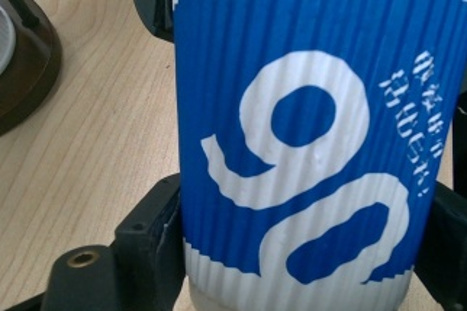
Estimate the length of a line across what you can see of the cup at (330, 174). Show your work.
Actual size: about 5.1 cm
Opposite edges: (182, 174), (435, 174)
Apparent size = 435 - 182 = 253 px
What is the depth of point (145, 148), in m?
0.162
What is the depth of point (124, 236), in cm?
6.4
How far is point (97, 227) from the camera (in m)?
0.146
